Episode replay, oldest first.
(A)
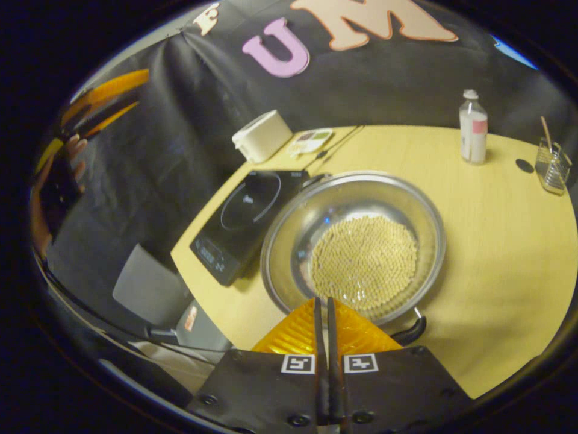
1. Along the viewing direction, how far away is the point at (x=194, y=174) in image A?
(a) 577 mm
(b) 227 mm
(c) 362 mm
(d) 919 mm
d
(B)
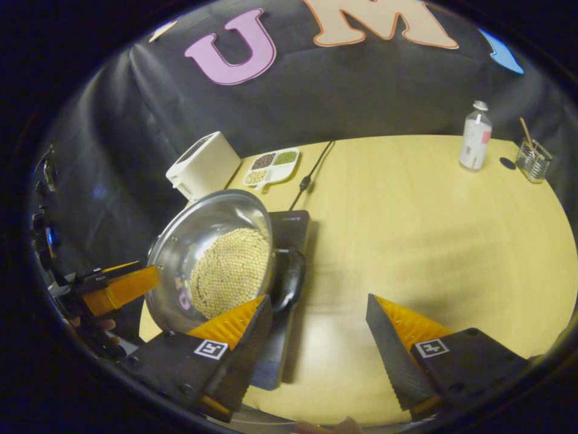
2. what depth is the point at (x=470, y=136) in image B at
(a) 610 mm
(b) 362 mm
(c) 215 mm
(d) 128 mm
c
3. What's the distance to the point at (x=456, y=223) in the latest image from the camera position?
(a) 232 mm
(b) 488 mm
a
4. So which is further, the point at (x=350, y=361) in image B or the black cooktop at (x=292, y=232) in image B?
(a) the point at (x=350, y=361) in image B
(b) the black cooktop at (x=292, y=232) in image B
b
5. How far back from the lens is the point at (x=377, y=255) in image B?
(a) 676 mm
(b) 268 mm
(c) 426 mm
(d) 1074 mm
b
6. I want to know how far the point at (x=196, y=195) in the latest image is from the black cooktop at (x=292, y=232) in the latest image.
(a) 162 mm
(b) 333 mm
b
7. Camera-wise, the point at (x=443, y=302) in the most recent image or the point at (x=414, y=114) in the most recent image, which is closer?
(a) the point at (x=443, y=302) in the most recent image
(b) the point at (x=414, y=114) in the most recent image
a
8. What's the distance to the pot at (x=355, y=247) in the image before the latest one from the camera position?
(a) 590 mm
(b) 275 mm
b
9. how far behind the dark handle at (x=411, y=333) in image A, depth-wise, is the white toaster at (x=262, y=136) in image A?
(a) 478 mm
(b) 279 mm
a
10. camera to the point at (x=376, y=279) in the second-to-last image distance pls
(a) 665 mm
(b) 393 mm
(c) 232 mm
c
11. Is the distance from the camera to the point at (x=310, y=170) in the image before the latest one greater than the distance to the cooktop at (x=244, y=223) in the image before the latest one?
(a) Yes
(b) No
a
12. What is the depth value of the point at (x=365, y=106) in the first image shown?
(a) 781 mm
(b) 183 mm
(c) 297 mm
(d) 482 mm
d
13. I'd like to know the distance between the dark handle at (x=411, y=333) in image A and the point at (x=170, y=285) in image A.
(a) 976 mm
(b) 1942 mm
a
